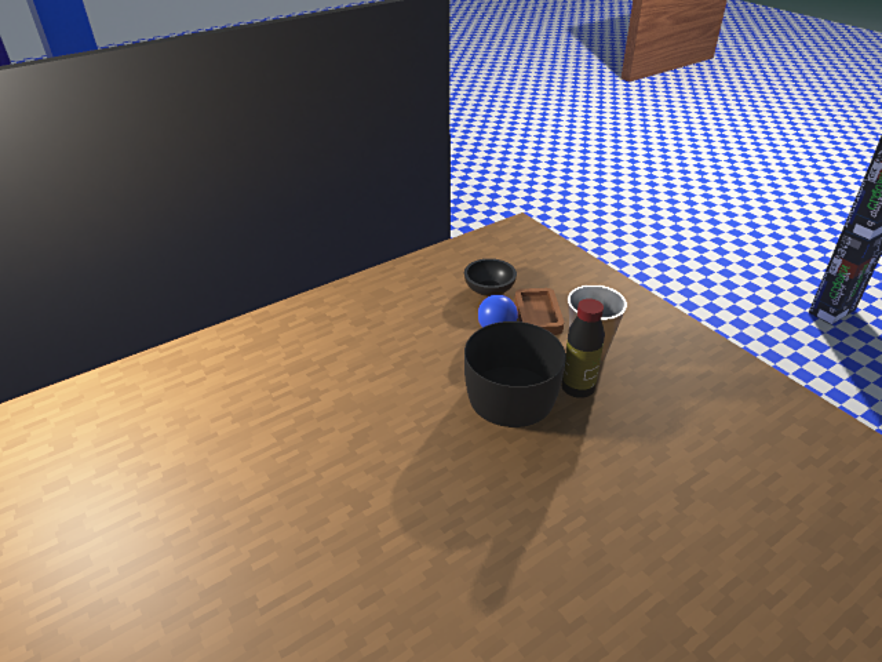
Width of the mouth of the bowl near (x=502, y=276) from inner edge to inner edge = 72 millimeters
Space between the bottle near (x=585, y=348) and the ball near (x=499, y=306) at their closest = 105 millimeters
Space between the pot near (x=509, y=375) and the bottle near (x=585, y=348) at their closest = 7 millimeters
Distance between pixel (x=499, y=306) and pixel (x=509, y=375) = 101 millimeters
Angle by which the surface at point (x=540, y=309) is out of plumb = 90 deg
